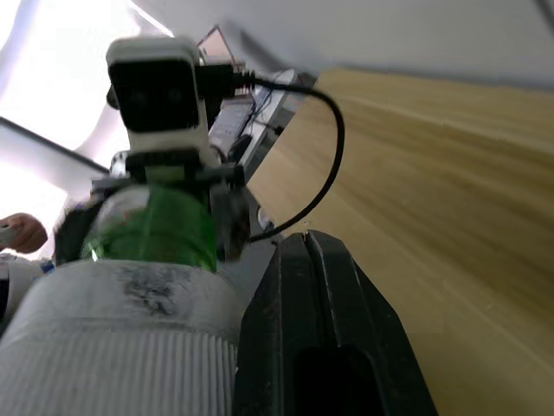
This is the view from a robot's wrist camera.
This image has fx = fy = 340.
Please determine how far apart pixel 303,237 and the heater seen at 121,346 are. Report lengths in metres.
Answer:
It's about 0.051 meters.
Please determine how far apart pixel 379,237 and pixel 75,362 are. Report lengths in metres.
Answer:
It's about 0.361 meters.
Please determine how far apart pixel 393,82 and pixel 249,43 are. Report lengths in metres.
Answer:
It's about 0.575 meters.
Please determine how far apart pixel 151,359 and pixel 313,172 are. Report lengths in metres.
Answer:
It's about 0.511 meters.
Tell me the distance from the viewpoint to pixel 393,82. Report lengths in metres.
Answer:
0.497 meters or so.
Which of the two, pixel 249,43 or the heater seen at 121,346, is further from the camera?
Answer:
pixel 249,43
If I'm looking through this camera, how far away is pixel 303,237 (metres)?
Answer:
Approximately 0.095 meters.
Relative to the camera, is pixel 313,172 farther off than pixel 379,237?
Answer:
Yes
